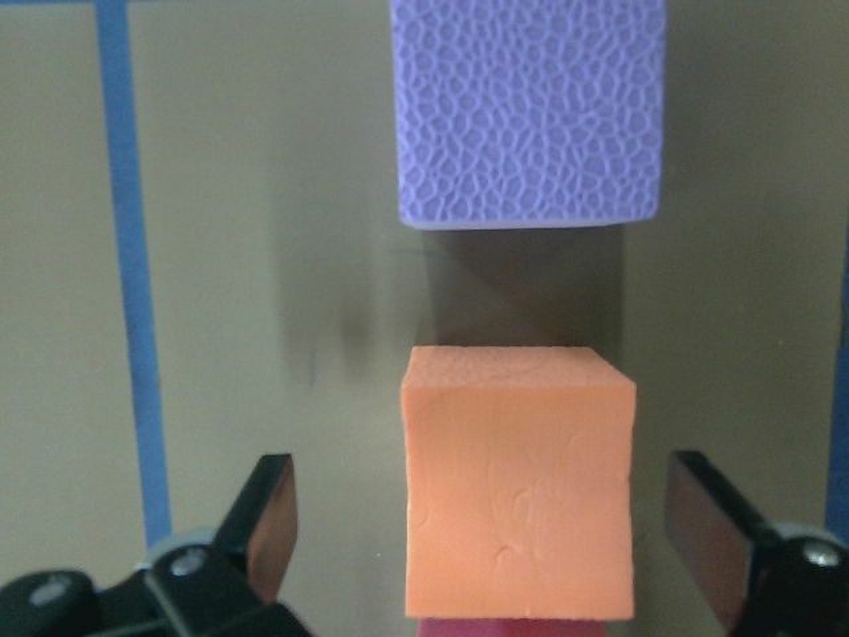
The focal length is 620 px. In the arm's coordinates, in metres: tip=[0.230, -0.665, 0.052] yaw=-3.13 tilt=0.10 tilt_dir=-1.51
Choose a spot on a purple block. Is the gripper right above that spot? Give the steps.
Purple block: at (528, 100)
Going straight down, the gripper lands at: (480, 467)
Gap right in the image ≈ 0.010 m
Gap up in the image ≈ 0.088 m
Image right, in the arm's axes = (cos(yaw), sin(yaw)) = (cos(-3.13), sin(-3.13)) = (-1.000, -0.012)
Image up, in the arm's axes = (-sin(yaw), cos(yaw)) = (0.012, -1.000)
Move = gap right * image right + gap up * image up = 0.010 * (-1.000, -0.012) + 0.088 * (0.012, -1.000) = (-0.009, -0.088) m
New position = tip + move = (0.230, -0.665) + (-0.009, -0.088) = (0.221, -0.753) m
Distance to move = sqrt((-0.009)^2 + (-0.088)^2) = 0.088 m
Lined up (within 0.02 m)? 0.088 >= 0.02, so no
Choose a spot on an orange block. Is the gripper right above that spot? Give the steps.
Orange block: at (518, 431)
Going straight down, the gripper lands at: (480, 467)
Gap right in the image ≈ 0.008 m
Gap up in the image ≈ 0.011 m
Image right, in the arm's axes = (cos(yaw), sin(yaw)) = (cos(-3.13), sin(-3.13)) = (-1.000, -0.012)
Image up, in the arm's axes = (-sin(yaw), cos(yaw)) = (0.012, -1.000)
Move = gap right * image right + gap up * image up = 0.008 * (-1.000, -0.012) + 0.011 * (0.012, -1.000) = (-0.008, -0.011) m
New position = tip + move = (0.230, -0.665) + (-0.008, -0.011) = (0.222, -0.676) m
Distance to move = sqrt((-0.008)^2 + (-0.011)^2) = 0.014 m
Lined up (within 0.02 m)? 0.014 < 0.02, so yes
